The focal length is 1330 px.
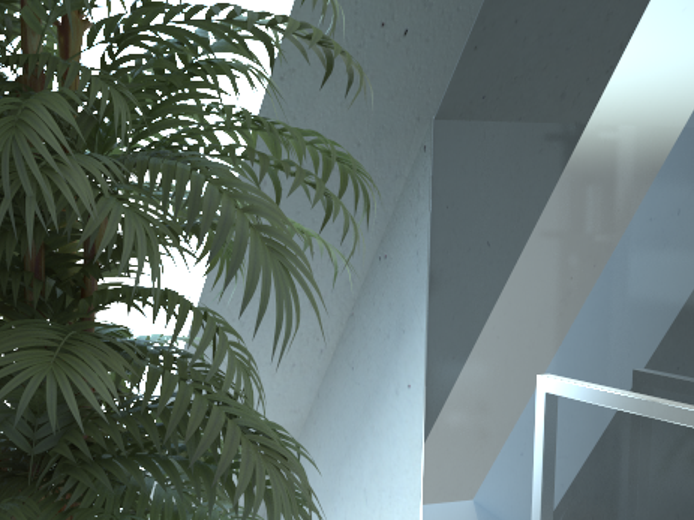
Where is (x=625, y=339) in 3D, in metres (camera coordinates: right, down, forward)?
(0.51, 0.15, 2.54)

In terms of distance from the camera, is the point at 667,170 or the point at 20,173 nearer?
the point at 20,173

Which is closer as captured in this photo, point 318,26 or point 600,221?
point 600,221

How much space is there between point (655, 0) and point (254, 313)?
128cm

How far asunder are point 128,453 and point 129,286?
0.82 ft

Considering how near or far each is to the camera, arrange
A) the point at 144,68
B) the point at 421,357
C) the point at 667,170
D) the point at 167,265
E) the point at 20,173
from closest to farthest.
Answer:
the point at 20,173 → the point at 144,68 → the point at 667,170 → the point at 421,357 → the point at 167,265

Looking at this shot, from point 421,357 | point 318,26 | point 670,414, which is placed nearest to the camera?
point 670,414

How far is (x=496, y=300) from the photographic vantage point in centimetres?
289

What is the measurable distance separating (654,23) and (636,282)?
464 mm

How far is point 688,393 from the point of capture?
94.4 inches

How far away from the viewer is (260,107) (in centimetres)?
288

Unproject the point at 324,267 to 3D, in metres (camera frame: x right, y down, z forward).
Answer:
(-0.06, 0.02, 3.29)

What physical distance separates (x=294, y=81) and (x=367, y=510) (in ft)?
3.76

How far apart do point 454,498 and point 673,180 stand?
96 centimetres

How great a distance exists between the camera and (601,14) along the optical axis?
2.60 metres

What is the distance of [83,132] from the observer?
172 centimetres

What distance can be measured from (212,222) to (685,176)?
1077 mm

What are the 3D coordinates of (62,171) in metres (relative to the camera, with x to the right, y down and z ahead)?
(-0.31, -0.10, 1.42)

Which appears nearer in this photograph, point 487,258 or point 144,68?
point 144,68

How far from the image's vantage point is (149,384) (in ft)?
5.15

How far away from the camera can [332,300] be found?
3.39 meters

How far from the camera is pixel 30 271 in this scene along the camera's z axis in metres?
1.70

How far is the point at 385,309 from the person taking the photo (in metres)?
3.29
